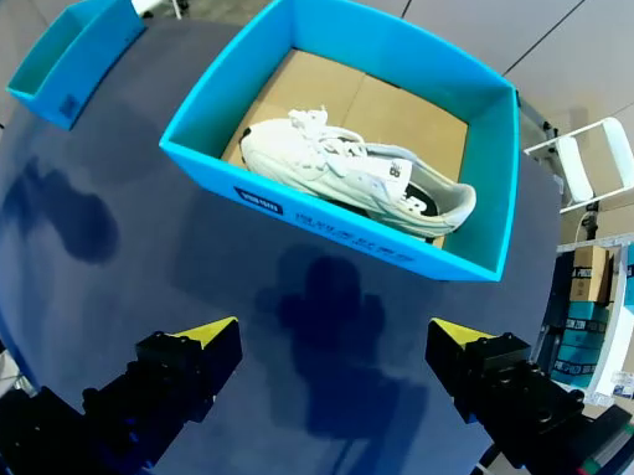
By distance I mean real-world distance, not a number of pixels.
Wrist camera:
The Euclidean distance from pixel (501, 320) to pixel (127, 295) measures 62.4cm.
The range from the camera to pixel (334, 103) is 37.3cm.
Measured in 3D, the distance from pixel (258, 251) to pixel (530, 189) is 53.1cm.
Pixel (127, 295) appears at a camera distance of 31.8cm.
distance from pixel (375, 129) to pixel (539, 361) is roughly 143.5cm
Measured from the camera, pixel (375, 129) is 37.4cm away.
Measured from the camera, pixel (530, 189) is 40.0cm away.
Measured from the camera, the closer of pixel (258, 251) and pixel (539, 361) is pixel (258, 251).
